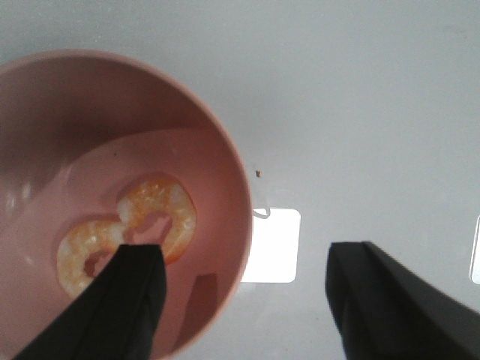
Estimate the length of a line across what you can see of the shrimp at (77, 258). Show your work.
Real size: about 4.0 cm
Opposite edges: (59, 281), (109, 220)
Apparent size = sqrt((109 - 59)^2 + (281 - 220)^2) = 79 px
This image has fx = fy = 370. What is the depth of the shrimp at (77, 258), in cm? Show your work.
Distance from the camera = focal length * real size / apparent size = 370 * 4.0 / 79 = 18.7 cm
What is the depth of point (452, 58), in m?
0.221
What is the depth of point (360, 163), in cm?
22.2
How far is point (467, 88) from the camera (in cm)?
22.5
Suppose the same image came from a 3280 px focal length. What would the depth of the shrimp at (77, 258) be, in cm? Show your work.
Distance from the camera = focal length * real size / apparent size = 3280 * 4.0 / 79 = 166.1 cm
